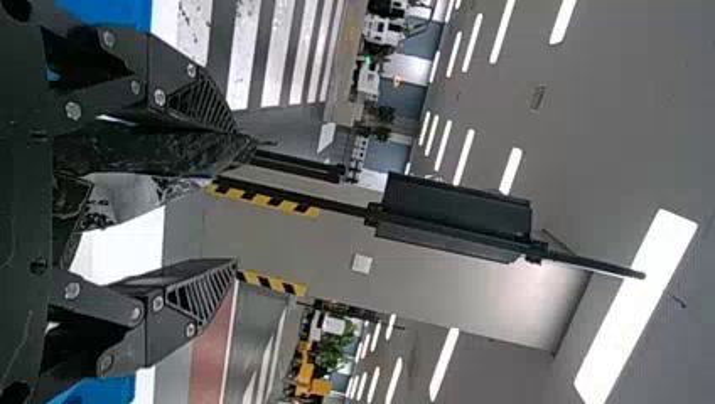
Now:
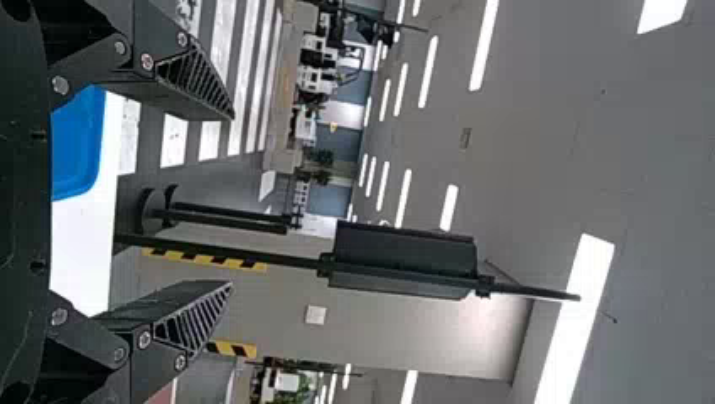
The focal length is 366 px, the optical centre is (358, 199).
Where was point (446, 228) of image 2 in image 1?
[504, 192]
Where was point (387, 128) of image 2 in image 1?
[453, 85]
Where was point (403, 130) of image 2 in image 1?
[470, 87]
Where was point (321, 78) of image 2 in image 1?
[388, 28]
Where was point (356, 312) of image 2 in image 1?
[402, 265]
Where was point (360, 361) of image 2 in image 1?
[403, 312]
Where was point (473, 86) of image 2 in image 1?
[553, 39]
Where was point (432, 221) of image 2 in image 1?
[491, 185]
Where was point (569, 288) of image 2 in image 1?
[634, 265]
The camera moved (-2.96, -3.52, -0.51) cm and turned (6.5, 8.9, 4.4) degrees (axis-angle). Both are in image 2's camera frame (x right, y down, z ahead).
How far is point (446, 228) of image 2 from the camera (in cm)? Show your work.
Same point in image 1: (504, 192)
Lens distortion: small
With the camera's turn undone = (504, 192) rotated by (-6.5, -8.9, -4.4) degrees = (442, 224)
Parallax in x = 442 - 446 = -4 px, too small to triangulate
Depth by eye ≈ 433.7 cm
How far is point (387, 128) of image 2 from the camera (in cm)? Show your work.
Same point in image 1: (453, 85)
Lens distortion: small
With the camera's turn undone = (453, 85) rotated by (-6.5, -8.9, -4.4) degrees = (385, 127)
Parallax in x = 385 - 387 = -2 px, too small to triangulate
Depth by eye ≈ 836.7 cm
